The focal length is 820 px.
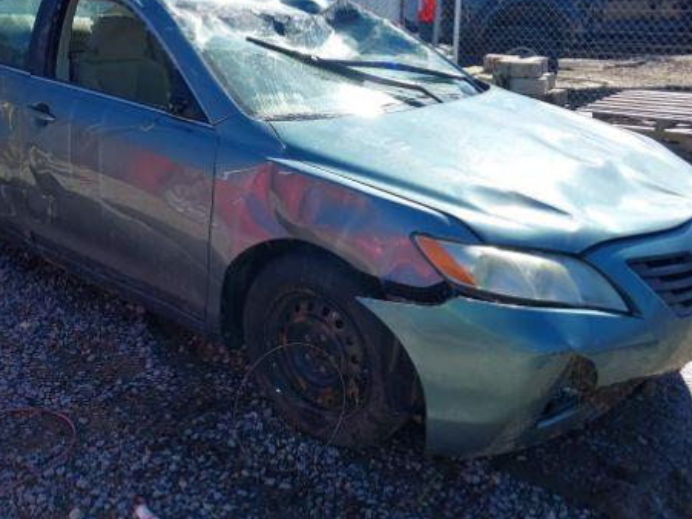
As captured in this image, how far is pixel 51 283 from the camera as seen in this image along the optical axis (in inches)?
167

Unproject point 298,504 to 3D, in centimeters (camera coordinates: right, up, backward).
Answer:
(-16, -81, -273)

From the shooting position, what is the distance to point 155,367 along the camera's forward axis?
346 centimetres

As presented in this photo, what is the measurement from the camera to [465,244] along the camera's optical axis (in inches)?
98.2

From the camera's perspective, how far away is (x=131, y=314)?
391 cm

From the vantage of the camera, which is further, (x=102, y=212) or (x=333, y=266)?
(x=102, y=212)

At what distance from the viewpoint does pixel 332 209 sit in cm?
267

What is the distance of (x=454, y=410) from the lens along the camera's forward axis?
8.40 ft

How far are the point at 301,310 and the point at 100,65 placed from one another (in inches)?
63.0

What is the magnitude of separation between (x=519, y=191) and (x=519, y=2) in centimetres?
974

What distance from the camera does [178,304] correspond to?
325 centimetres

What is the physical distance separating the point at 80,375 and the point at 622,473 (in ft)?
7.09

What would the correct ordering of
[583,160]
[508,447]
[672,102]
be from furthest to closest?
1. [672,102]
2. [583,160]
3. [508,447]

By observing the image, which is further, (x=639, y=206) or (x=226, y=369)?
(x=226, y=369)

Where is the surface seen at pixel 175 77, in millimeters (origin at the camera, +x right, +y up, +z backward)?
(-675, 721, -3218)

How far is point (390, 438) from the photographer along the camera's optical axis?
3001 millimetres

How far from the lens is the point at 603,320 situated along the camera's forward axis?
8.19ft

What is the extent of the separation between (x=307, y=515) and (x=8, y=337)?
6.05ft

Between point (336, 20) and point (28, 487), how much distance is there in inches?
99.1

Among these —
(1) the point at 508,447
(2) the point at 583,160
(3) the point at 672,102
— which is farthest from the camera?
(3) the point at 672,102

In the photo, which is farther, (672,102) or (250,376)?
(672,102)

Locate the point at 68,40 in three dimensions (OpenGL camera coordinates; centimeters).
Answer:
(-128, 101, -372)

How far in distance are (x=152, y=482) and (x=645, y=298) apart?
1714 millimetres
